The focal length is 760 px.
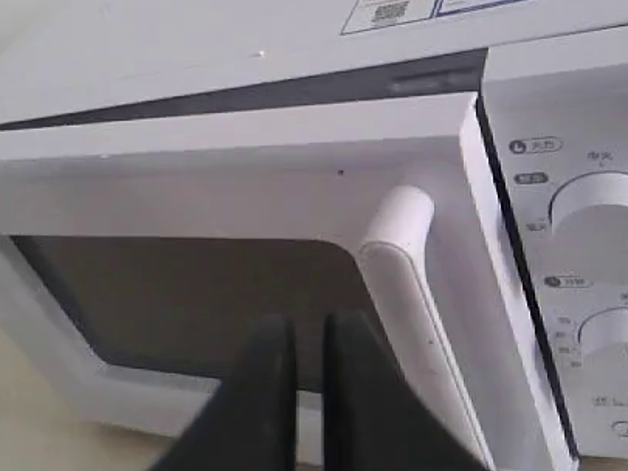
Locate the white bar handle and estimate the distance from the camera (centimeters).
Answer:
[410,290], 26.9 centimeters

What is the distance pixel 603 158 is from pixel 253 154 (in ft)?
0.458

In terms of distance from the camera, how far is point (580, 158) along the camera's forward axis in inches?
11.39

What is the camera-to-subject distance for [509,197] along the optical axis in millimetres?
320

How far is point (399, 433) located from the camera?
84 millimetres

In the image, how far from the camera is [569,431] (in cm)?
41.3

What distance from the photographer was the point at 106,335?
503 mm

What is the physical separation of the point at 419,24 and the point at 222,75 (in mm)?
100

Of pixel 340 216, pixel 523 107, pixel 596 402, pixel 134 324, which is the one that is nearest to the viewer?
pixel 523 107

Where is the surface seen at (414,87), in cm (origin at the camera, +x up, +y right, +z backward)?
(6.3, 4.3, -32.4)

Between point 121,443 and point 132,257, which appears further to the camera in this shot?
point 121,443

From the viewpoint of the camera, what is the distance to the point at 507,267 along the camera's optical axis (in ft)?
1.064

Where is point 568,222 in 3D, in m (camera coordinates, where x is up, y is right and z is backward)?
(0.005, 0.097, -0.295)

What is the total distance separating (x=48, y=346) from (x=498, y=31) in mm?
361

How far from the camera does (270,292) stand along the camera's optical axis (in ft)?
1.322

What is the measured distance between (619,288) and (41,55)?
0.377m

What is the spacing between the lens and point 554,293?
34.4 centimetres

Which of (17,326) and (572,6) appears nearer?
(572,6)
